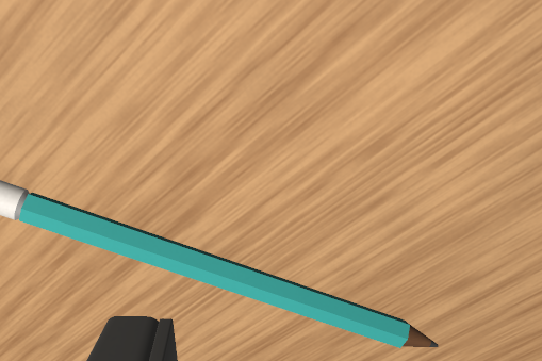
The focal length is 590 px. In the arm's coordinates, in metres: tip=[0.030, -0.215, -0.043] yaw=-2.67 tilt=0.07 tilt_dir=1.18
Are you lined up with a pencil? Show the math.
Pencil: at (190, 262)
Going straight down, the gripper lands at: (354, 199)
Offset right in the picture ≈ -0.035 m
Offset up in the picture ≈ -0.014 m
Picture right, in the arm's axes = (cos(yaw), sin(yaw)) = (cos(-2.67), sin(-2.67)) = (-0.891, -0.454)
Picture up, in the arm's axes = (-sin(yaw), cos(yaw)) = (0.454, -0.891)
Move = offset right * picture right + offset up * picture up = -0.035 * (-0.891, -0.454) + (-0.014) * (0.454, -0.891) = (0.025, 0.028) m
Goal = tip + move = (0.030, -0.215) + (0.025, 0.028) = (0.055, -0.187) m
Length of the move = sqrt(0.025^2 + 0.028^2) = 0.038 m
Lined up (within 0.02 m)? 0.038 >= 0.02, so no
